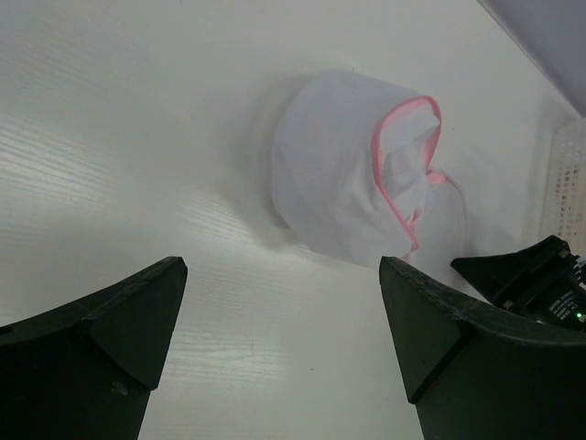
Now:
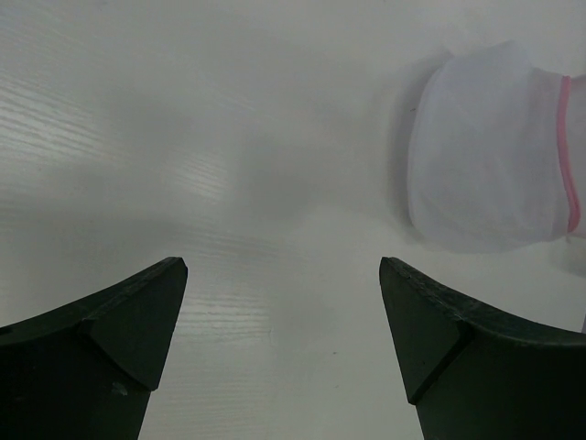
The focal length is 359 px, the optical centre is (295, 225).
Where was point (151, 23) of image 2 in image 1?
[164, 90]
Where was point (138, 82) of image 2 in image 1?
[151, 133]
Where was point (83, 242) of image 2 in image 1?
[99, 258]
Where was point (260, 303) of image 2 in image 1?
[244, 319]
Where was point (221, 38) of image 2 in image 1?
[218, 100]
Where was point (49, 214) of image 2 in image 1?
[75, 234]
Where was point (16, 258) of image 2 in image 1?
[46, 268]
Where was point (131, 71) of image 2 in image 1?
[146, 125]
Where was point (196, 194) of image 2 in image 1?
[193, 223]
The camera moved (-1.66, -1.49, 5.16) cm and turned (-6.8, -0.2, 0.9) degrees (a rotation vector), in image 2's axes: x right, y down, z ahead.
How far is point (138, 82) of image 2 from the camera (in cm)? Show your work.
Match in image 1: (151, 133)
Lens distortion: small
Corrected for the turn = (151, 133) rotated by (6.8, 0.2, -0.9) degrees = (145, 89)
Shift in x = 145 - 138 = 7 px, too small to triangulate
Depth ≈ 21.7 cm
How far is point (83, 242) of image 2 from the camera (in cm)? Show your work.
Match in image 1: (99, 258)
Lens distortion: small
Corrected for the turn = (99, 258) rotated by (6.8, 0.2, -0.9) degrees = (102, 218)
Shift in y = 218 - 242 = -24 px
Pixels from centre = 218 - 225 = -7 px
Depth = (focal length × move down - pixels from centre × move ahead) / shift = (359 × (-1.49) - (-7) × 5.16) / (-24) = (-534.91 - (-36.12)) / (-24) = -498.79 / (-24) = 20.8 cm
